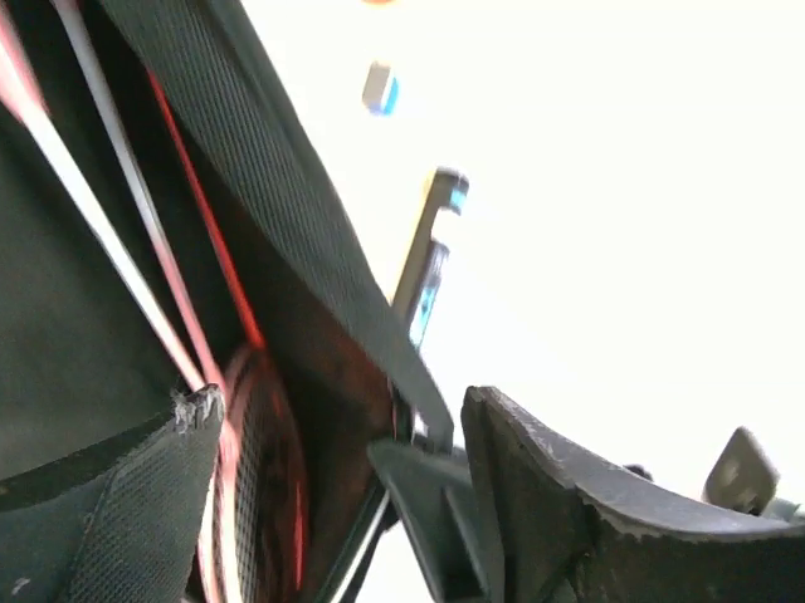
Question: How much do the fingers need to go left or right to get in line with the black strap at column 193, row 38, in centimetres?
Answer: The sideways correction needed to align the end effector with the black strap at column 193, row 38 is 3.9 centimetres left.

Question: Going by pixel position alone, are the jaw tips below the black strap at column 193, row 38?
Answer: Yes.

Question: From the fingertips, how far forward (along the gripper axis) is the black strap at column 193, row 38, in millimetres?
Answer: Along where the gripper points, the separation between its tips and the black strap at column 193, row 38 is 56 millimetres.

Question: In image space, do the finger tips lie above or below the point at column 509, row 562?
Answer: In the image, the finger tips are above the point at column 509, row 562.

